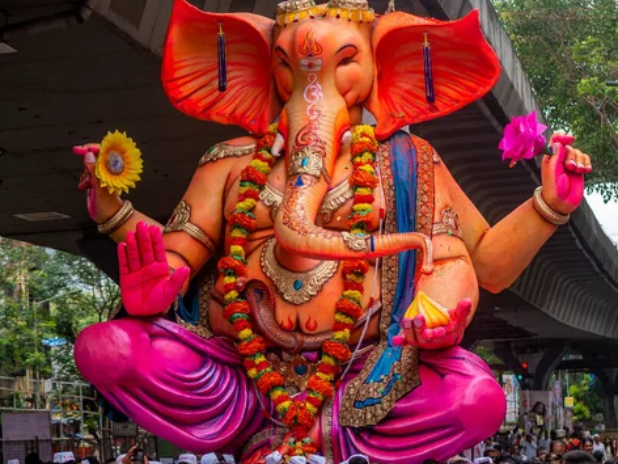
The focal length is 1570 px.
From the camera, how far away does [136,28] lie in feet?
39.3

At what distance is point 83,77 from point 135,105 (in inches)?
47.7

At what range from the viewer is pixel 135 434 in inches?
901

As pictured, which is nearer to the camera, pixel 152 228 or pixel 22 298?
pixel 152 228

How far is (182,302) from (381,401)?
1.73m

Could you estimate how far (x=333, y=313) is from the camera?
10908 millimetres

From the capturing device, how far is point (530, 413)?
135 feet

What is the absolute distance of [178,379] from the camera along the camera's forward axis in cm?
1100

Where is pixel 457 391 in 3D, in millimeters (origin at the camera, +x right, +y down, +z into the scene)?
(1002, 1073, 10583)

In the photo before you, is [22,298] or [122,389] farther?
[22,298]

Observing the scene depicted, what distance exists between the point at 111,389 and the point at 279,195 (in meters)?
1.80

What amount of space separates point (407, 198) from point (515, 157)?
800 mm

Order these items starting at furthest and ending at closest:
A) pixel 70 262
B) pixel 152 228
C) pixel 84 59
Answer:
1. pixel 70 262
2. pixel 84 59
3. pixel 152 228

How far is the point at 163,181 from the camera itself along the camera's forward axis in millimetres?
18368

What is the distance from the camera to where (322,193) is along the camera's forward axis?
35.6 ft

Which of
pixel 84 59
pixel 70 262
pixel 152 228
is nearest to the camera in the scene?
pixel 152 228

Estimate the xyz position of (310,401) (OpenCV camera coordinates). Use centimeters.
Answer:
(1, 117, 1081)

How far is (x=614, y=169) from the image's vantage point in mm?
29230

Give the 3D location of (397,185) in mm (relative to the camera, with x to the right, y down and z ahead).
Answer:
(625, -329, 11092)

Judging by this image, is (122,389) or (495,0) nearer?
(122,389)

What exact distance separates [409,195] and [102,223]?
219 cm

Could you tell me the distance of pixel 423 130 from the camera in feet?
56.7

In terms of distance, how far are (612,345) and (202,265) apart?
144 feet
